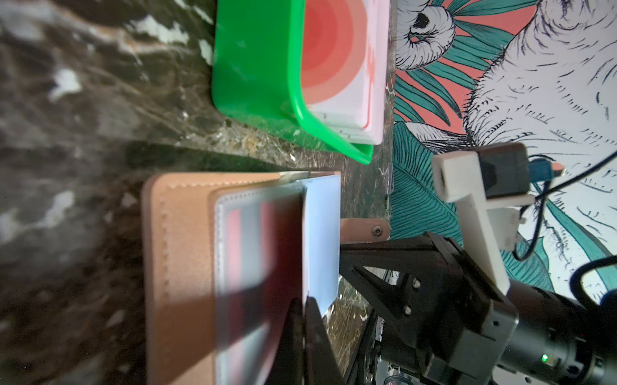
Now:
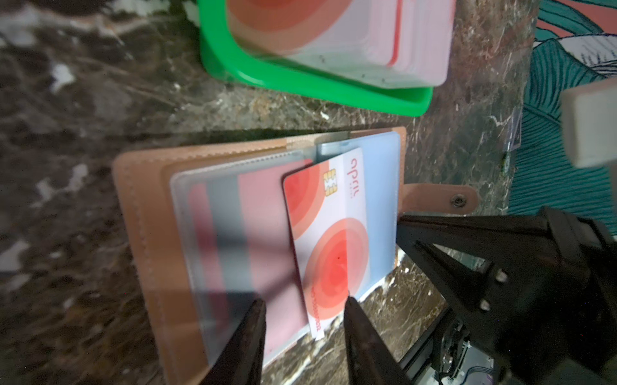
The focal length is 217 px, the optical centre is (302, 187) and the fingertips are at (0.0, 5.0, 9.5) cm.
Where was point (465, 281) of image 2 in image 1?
[389, 294]
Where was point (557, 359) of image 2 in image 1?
[459, 332]
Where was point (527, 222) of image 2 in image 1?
[421, 241]
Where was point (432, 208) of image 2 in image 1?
[359, 238]
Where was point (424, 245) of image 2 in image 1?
[359, 269]
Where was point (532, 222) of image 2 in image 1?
[424, 241]
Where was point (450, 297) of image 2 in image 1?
[381, 308]
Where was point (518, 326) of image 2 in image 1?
[429, 319]
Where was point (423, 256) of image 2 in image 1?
[359, 278]
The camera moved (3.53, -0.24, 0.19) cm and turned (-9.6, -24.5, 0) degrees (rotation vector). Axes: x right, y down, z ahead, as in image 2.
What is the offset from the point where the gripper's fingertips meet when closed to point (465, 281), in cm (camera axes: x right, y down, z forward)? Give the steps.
Match in image 1: (389, 294)
Lens distortion: small
Corrected for the turn = (389, 294) rotated by (9.6, 24.5, 0) degrees = (515, 278)
Disparity in x = 515 − 465 = 50 px
Pixels from centre = 515 − 302 = 213 px
Depth = (focal length × move right − pixels from centre × move ahead) / disparity = (217 × 3.53 − 213 × 0.19) / 50 = (766.01 − 40.47) / 50 = 725.54 / 50 = 14.5 cm
Right of the camera ≈ 11.0 cm
Down from the camera ≈ 6.0 cm
Offset = (right, down, depth) − fingertips = (11.0, 6.0, 14.5) − (0.0, 5.0, 9.5) = (11.0, 1.0, 5.0) cm
If I closed now, would that point be between the fingertips? no
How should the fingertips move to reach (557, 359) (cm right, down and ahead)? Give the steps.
Match in image 1: (459, 332)
Lens distortion: small
Corrected for the turn = (459, 332) rotated by (9.6, 24.5, 0) degrees = (639, 348)
Disparity in x = 639 − 557 = 82 px
Pixels from centre = 639 − 302 = 337 px
Depth = (focal length × move right − pixels from centre × move ahead) / disparity = (217 × 3.53 − 337 × 0.19) / 82 = (766.01 − 64.03) / 82 = 701.98 / 82 = 8.6 cm
Right of the camera ≈ 10.1 cm
Down from the camera ≈ 6.4 cm
Offset = (right, down, depth) − fingertips = (10.1, 6.4, 8.6) − (0.0, 5.0, 9.5) = (10.1, 1.4, -0.9) cm
If I closed now, would that point be between the fingertips? no
